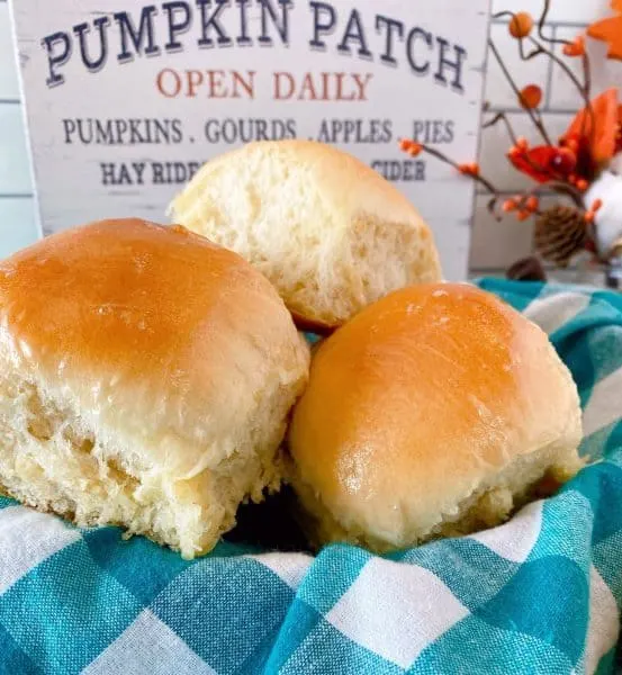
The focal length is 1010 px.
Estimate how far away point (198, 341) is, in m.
0.260
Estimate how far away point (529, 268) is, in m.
0.418
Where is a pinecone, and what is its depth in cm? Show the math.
Position in the image: (560, 234)
Edge pixels: (550, 261), (569, 206)
Apparent span = √((569 - 550)² + (261 - 206)²) = 58 px
True span ≈ 2.6 cm
Depth = focal length × true span / apparent span = 1010 × 2.6 / 58 = 45.3 cm
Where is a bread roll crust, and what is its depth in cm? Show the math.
Position in the image: (431, 416)
Edge pixels: (296, 484), (557, 356)
Apparent span = √((557 - 296)² + (484 - 356)²) = 291 px
True span ≈ 7.8 cm
Depth = focal length × true span / apparent span = 1010 × 7.8 / 291 = 27.1 cm
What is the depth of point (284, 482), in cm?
28.3
